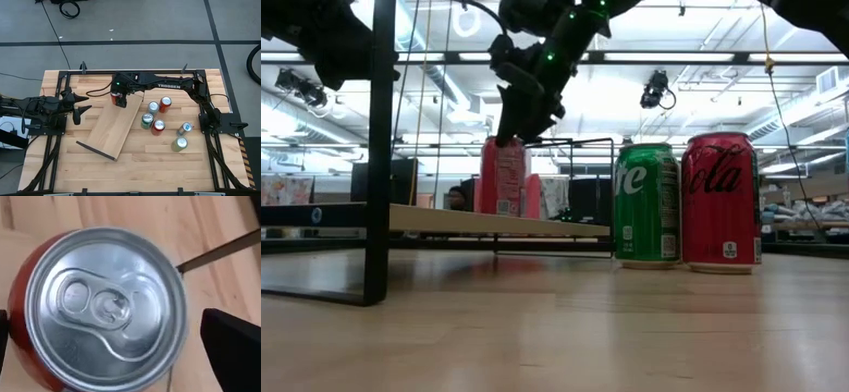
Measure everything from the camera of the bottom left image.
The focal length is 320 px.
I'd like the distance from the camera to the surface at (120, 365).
10.5cm
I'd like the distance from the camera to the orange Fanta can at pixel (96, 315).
10.5cm
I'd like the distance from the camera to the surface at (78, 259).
10.5cm
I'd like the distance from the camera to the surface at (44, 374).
9.7cm
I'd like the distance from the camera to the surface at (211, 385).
29.9cm
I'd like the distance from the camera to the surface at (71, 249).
10.4cm
